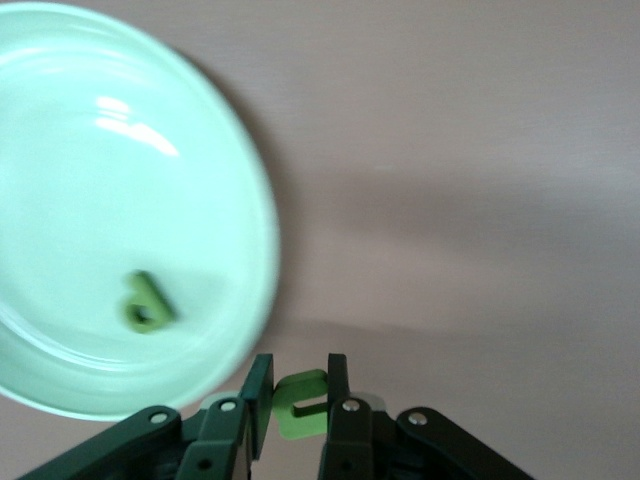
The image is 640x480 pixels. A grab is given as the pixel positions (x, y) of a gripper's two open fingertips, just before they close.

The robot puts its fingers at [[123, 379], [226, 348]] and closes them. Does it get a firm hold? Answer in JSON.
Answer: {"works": false, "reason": "misses"}

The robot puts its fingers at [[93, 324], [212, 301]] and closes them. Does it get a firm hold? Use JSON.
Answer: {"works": true}

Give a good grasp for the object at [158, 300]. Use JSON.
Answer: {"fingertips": [[103, 315], [188, 286]]}

